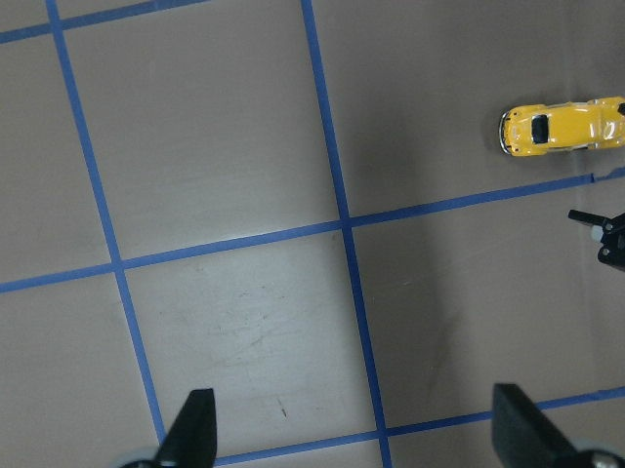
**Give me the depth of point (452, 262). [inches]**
18.6 in

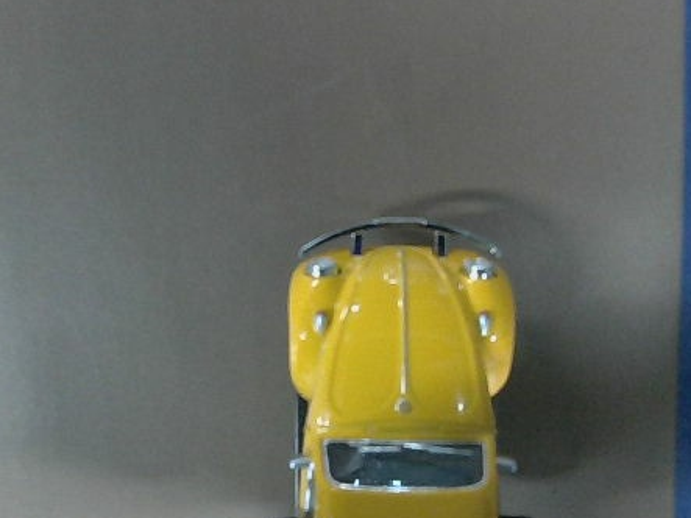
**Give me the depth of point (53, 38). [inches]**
7.0 in

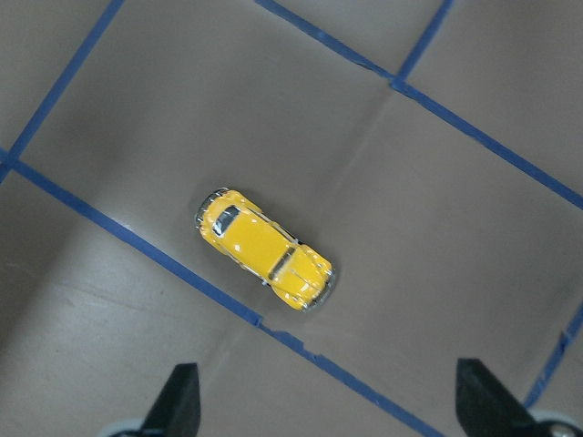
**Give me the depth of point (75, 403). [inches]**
13.9 in

